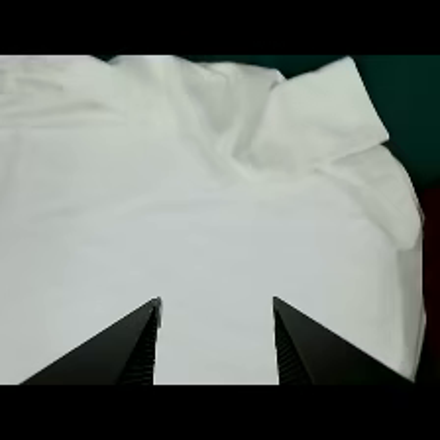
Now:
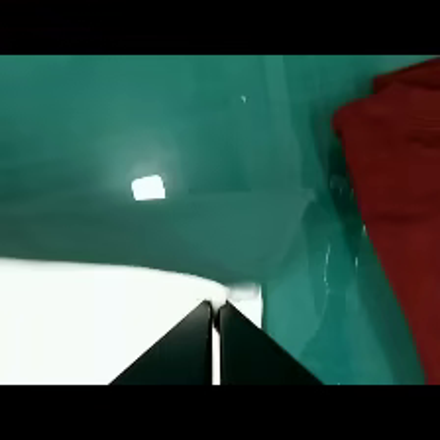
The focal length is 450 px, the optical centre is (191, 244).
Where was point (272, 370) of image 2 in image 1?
on the gripper
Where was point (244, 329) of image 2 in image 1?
on the gripper
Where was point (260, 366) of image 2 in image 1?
on the gripper
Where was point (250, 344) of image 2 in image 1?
on the gripper
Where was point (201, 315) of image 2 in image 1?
on the gripper
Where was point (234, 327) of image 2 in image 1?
on the gripper
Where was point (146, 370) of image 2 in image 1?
on the gripper
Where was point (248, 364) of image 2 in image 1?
on the gripper
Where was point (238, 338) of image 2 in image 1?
on the gripper
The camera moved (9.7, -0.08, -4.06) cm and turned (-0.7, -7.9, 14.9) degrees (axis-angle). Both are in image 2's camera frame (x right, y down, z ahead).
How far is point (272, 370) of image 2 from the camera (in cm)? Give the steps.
In image 1: it moves with the camera, so can't triangulate
Estimated depth ≈ 10.8 cm
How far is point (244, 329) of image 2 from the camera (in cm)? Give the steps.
In image 1: it moves with the camera, so can't triangulate
Estimated depth ≈ 13.4 cm
